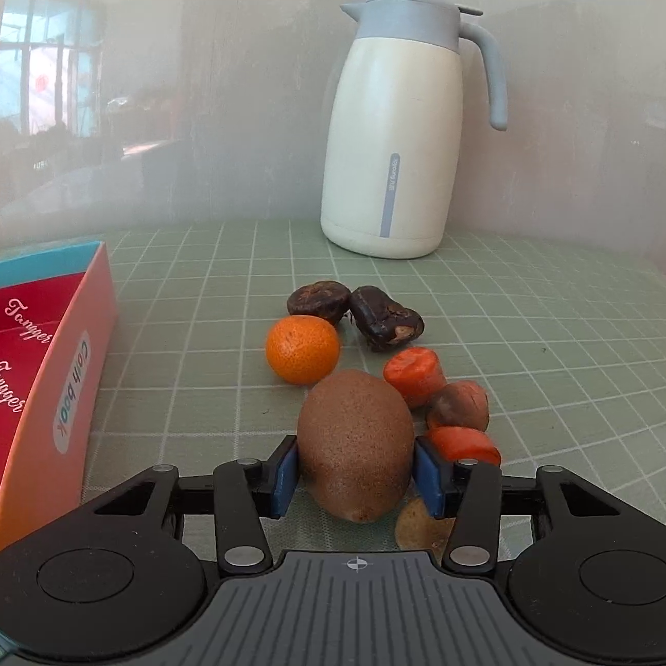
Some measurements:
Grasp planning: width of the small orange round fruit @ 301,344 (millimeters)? 38 millimeters
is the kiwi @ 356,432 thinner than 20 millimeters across no
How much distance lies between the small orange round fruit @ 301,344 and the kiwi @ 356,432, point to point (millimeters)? 79 millimeters
